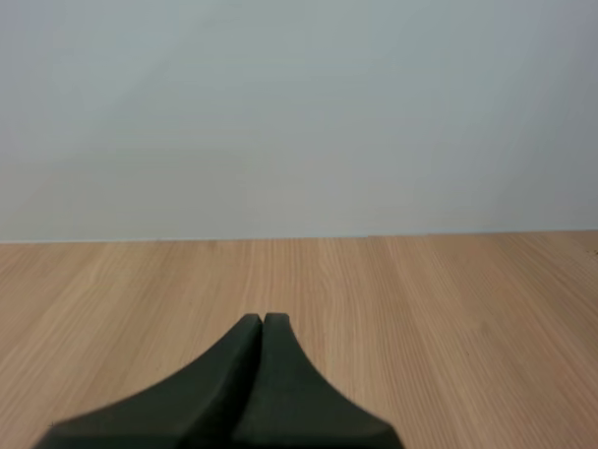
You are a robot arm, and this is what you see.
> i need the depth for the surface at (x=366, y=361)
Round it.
12 in from the camera.
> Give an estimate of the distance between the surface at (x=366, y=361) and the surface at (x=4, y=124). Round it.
Around 18 in.
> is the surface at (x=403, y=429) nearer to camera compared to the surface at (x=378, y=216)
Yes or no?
yes
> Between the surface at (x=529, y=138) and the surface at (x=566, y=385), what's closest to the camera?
The surface at (x=566, y=385) is the nearer one.
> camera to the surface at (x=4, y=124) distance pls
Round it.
Maybe 16 in.
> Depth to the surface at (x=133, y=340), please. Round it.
Looks like 13 in.
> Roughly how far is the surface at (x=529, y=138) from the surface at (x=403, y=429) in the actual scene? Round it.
approx 14 in
